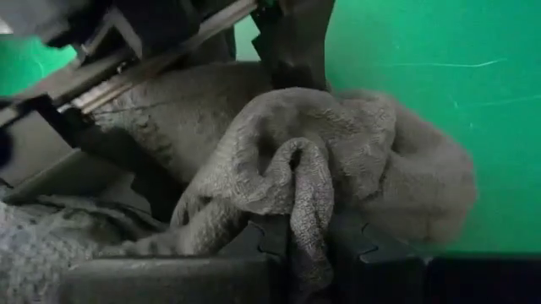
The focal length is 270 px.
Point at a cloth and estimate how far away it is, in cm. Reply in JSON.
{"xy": [318, 152], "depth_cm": 9.2}
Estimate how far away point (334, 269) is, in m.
0.07
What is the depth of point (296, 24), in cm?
11.7
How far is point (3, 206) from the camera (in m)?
0.09
